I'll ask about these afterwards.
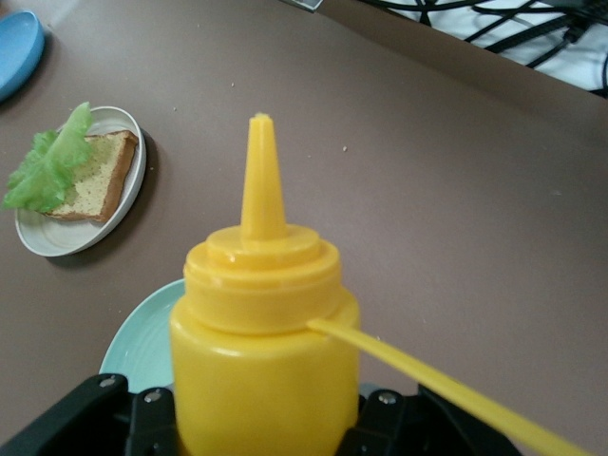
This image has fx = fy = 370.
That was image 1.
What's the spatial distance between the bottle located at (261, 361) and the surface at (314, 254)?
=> Between the bottle located at (261, 361) and the surface at (314, 254), the distance is 2.8 centimeters.
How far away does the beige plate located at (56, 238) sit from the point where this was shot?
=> Looking through the camera, the beige plate located at (56, 238) is about 44.4 centimeters away.
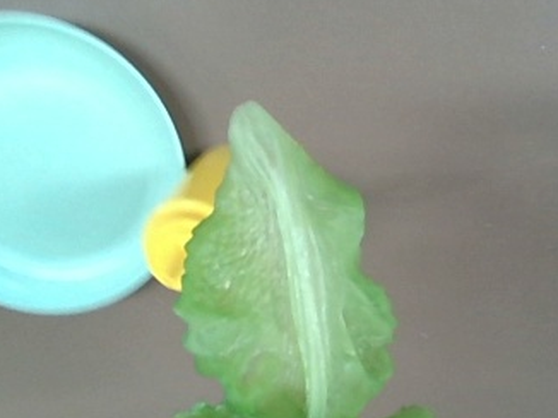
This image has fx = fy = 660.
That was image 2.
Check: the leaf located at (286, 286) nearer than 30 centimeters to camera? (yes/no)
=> yes
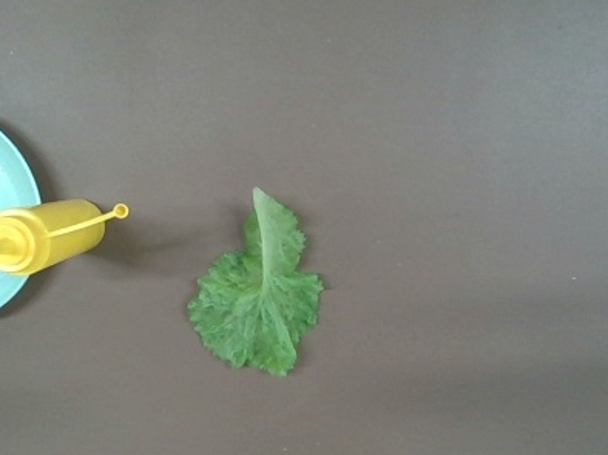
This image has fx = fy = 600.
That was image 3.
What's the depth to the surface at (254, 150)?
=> Relative to the camera, the surface at (254, 150) sits at a depth of 54.1 centimeters.
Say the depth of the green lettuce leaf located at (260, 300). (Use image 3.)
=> The green lettuce leaf located at (260, 300) lies at roughly 54.1 centimeters from the camera.
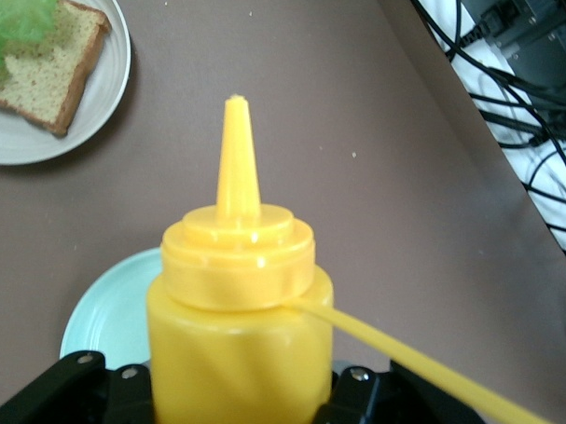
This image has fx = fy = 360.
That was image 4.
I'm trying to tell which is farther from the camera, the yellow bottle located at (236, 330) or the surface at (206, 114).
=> Seen from the camera, of the yellow bottle located at (236, 330) and the surface at (206, 114) the further one is the surface at (206, 114).
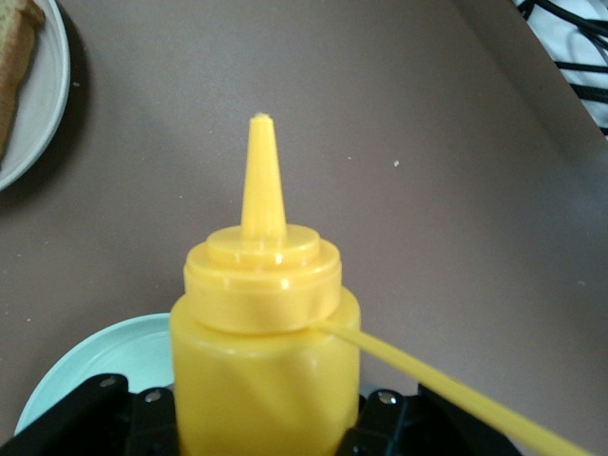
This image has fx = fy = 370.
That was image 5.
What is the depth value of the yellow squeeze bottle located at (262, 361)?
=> The distance from the camera to the yellow squeeze bottle located at (262, 361) is 8.1 centimeters.
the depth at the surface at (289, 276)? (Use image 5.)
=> The range from the camera to the surface at (289, 276) is 8.4 centimeters.
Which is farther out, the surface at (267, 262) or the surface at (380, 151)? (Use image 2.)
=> Of the surface at (267, 262) and the surface at (380, 151), the camera is farther from the surface at (380, 151).
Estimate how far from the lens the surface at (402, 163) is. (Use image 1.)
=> The surface at (402, 163) sits 32.3 centimeters from the camera.
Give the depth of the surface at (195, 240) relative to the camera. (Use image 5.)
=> The camera's distance to the surface at (195, 240) comes out to 26.1 centimeters.
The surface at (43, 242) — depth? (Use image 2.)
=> The camera sees the surface at (43, 242) at a depth of 48.4 centimeters.
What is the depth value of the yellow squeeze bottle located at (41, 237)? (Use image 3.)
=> From the lens, the yellow squeeze bottle located at (41, 237) is about 39.7 centimeters away.
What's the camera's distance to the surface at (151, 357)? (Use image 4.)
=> The camera depth at the surface at (151, 357) is 9.3 centimeters.
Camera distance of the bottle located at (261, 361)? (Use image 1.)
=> The distance from the camera to the bottle located at (261, 361) is 7.8 centimeters.
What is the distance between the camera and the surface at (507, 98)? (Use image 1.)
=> The depth of the surface at (507, 98) is 30.9 centimeters.
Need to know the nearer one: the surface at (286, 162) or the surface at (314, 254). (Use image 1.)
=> Checking the surface at (286, 162) against the surface at (314, 254), the one with less depth is the surface at (314, 254).
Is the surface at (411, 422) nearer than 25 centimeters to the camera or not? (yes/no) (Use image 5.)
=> yes
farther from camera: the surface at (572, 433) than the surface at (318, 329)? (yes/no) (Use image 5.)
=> yes
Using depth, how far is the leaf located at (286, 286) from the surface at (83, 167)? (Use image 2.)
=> Measured point to point, the leaf located at (286, 286) and the surface at (83, 167) are 34.4 centimeters apart.
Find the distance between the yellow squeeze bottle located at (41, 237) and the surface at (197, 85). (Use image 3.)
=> A straight line from the yellow squeeze bottle located at (41, 237) to the surface at (197, 85) would be 20.7 centimeters long.
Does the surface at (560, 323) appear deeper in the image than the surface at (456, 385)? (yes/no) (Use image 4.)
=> yes
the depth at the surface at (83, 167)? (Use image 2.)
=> In camera coordinates, the surface at (83, 167) has a depth of 46.6 centimeters.
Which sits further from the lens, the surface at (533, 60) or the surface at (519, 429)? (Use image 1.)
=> Ranking the surface at (519, 429) and the surface at (533, 60) by depth, the farther comes out as the surface at (533, 60).
